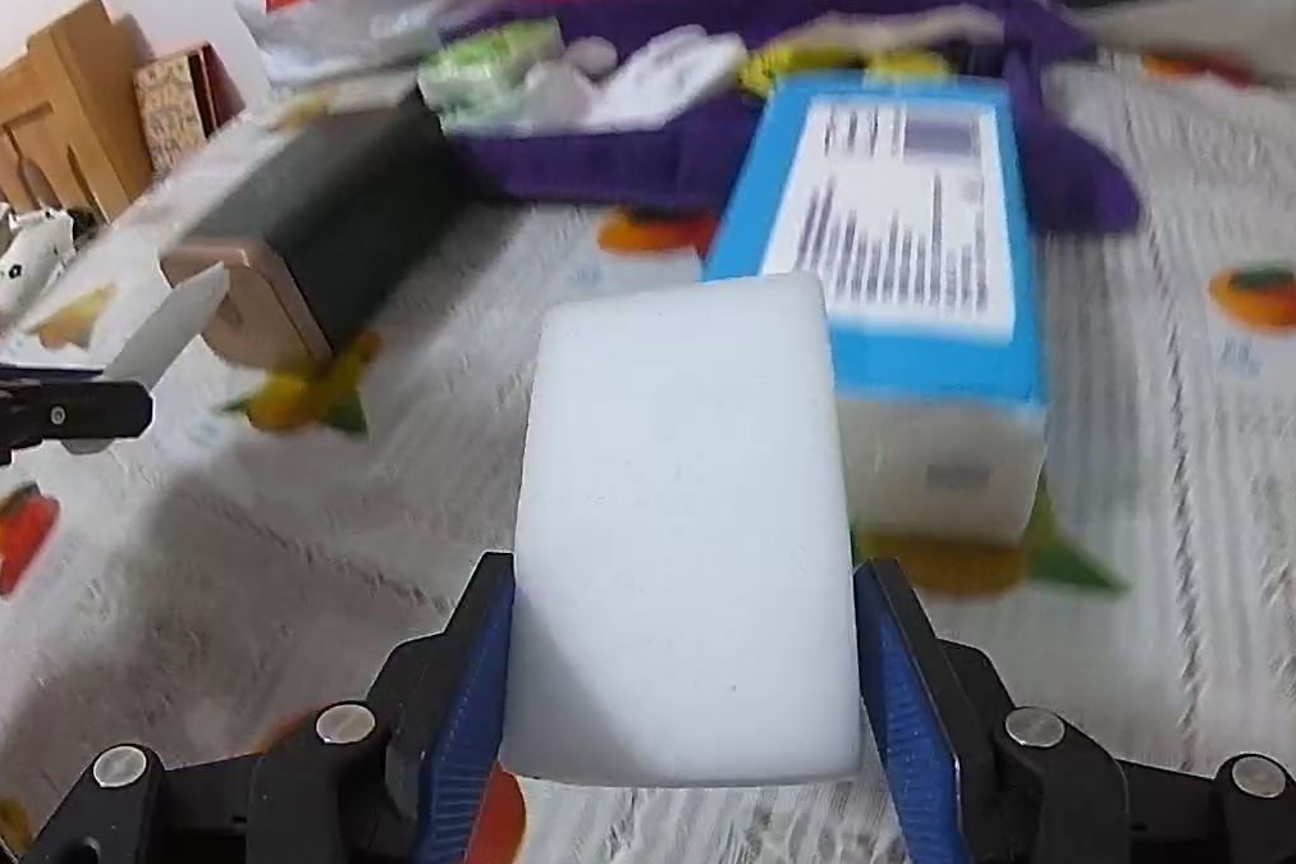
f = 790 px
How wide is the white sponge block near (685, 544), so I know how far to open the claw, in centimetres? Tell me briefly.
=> Probably around 5 centimeters.
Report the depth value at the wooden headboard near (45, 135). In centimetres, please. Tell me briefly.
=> 88 centimeters, roughly.
